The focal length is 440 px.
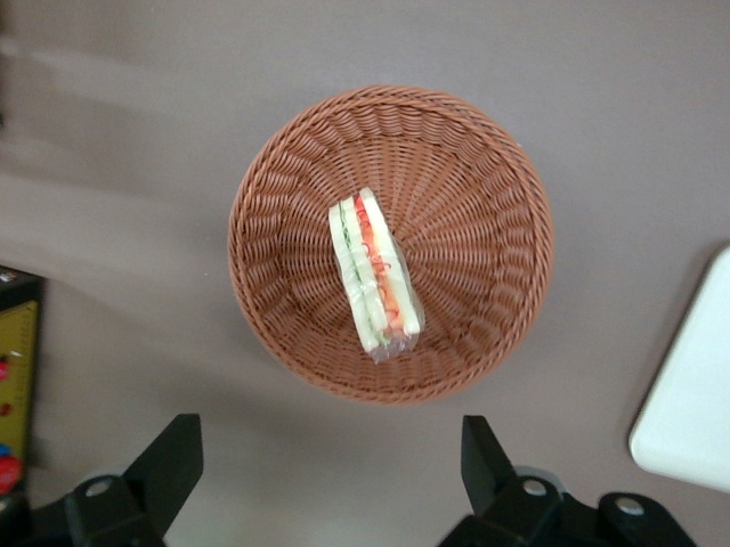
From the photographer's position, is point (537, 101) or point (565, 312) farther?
point (565, 312)

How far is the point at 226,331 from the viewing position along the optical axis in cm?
48.3

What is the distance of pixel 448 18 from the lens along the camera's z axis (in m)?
0.40

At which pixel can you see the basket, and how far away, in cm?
(478, 171), 41.3 cm

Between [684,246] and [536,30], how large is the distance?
25.7 centimetres

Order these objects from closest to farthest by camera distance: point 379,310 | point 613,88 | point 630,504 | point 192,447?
1. point 630,504
2. point 192,447
3. point 379,310
4. point 613,88

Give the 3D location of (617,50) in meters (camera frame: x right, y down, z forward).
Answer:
(0.227, -0.209, 0.400)

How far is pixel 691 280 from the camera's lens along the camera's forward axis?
44.8 cm

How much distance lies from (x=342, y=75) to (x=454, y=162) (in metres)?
0.13

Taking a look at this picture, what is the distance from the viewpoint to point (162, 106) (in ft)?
1.41

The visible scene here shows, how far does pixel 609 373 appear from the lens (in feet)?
1.56

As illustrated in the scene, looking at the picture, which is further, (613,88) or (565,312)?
(565,312)

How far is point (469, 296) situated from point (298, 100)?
255 mm

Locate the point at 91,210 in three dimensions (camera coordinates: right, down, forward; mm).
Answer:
(-288, -72, 457)

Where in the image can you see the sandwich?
[373, 277]

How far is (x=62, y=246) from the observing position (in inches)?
18.43

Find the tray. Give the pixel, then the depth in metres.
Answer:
(696, 410), 0.477 metres

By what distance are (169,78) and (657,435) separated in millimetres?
632

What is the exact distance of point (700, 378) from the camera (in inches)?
18.41

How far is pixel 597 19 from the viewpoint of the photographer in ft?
1.30
